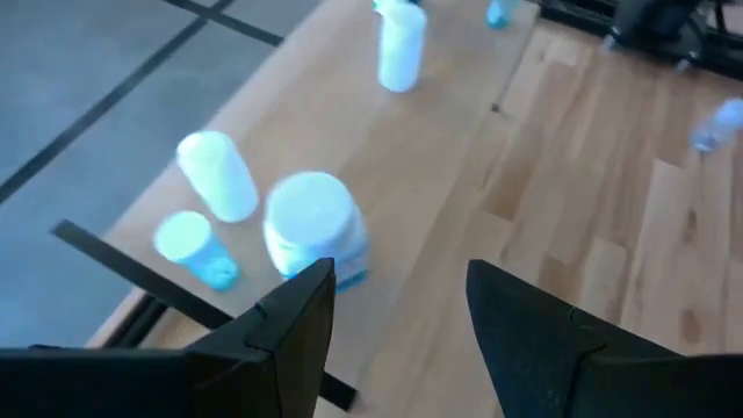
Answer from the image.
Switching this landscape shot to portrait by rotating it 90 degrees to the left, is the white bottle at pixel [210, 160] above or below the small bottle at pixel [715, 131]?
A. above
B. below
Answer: B
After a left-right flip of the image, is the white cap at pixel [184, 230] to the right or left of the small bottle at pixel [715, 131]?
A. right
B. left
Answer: A
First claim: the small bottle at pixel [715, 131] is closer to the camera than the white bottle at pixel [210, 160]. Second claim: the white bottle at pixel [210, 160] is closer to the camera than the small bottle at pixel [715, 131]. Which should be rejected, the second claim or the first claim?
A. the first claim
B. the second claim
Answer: A
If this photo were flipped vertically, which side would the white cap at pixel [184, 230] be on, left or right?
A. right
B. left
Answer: B
